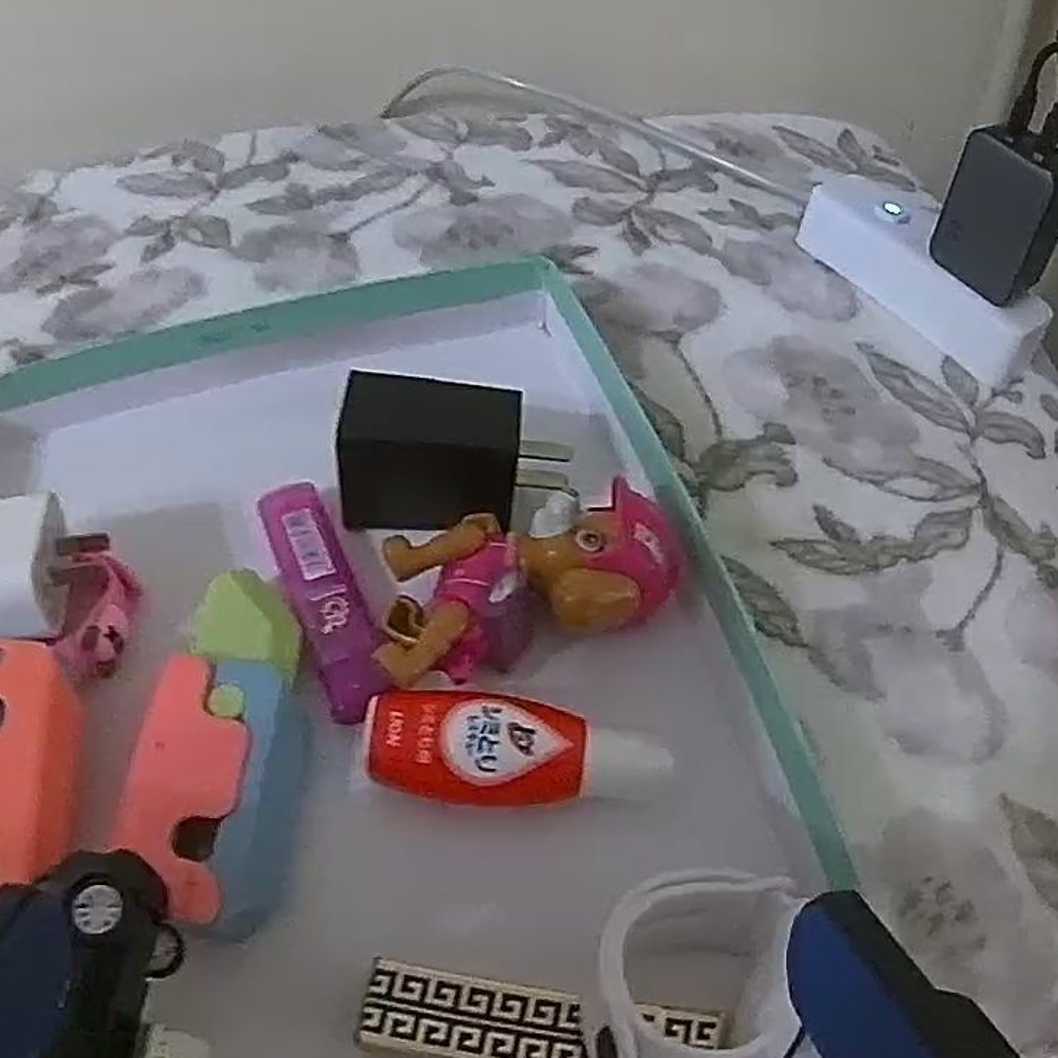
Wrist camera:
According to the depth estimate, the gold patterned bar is 18 centimetres from the camera.
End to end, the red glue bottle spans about 7 centimetres.
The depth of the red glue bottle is 21 centimetres.
